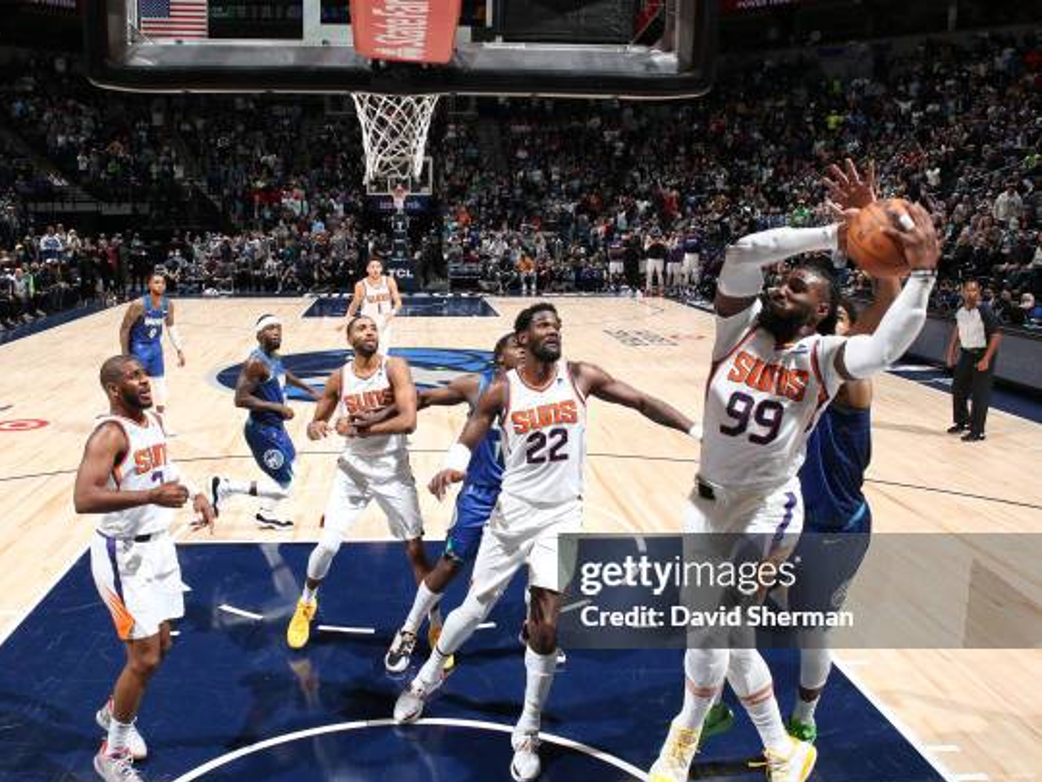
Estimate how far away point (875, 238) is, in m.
3.574
